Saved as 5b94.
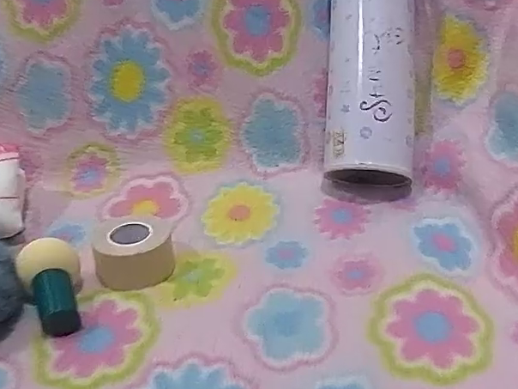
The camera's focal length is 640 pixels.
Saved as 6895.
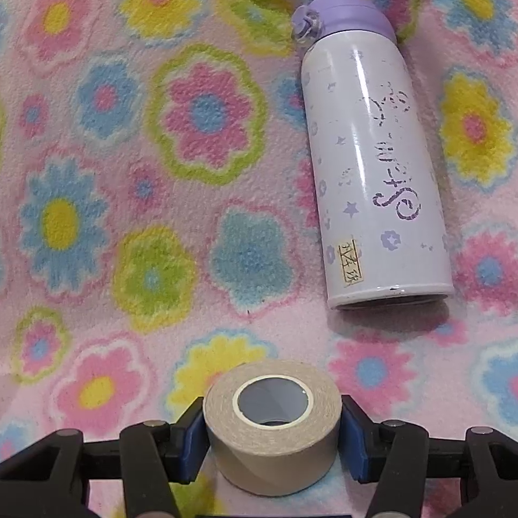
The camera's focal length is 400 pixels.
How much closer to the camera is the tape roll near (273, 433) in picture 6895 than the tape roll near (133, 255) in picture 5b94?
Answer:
24.9 centimetres
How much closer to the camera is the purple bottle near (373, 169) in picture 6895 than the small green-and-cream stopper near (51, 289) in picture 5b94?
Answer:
17.1 centimetres
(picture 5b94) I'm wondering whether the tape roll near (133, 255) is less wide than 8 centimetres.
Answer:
yes
